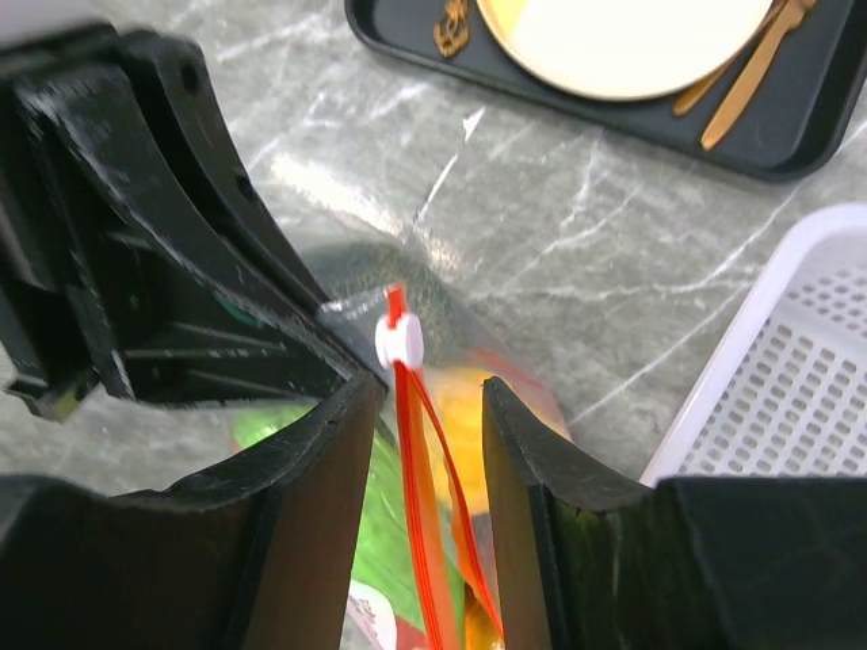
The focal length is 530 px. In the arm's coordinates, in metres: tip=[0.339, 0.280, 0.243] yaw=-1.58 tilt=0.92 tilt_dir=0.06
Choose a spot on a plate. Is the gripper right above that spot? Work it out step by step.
Plate: pixel (615, 50)
Where the gripper would land: (469, 362)
Offset right in the image: about 0.101 m
Offset up in the image: about 0.214 m
Image right, in the arm's axes = (cos(yaw), sin(yaw)) = (cos(-1.58), sin(-1.58)) = (-0.009, -1.000)
Image up, in the arm's axes = (-sin(yaw), cos(yaw)) = (1.000, -0.009)
Move = offset right * image right + offset up * image up = 0.101 * (-0.009, -1.000) + 0.214 * (1.000, -0.009) = (0.213, -0.103) m
Target = tip + move = (0.339, 0.280) + (0.213, -0.103) = (0.552, 0.177) m
Length of the move = sqrt(0.213^2 + (-0.103)^2) = 0.237 m
Lined up (within 0.02 m)? 0.237 >= 0.02, so no
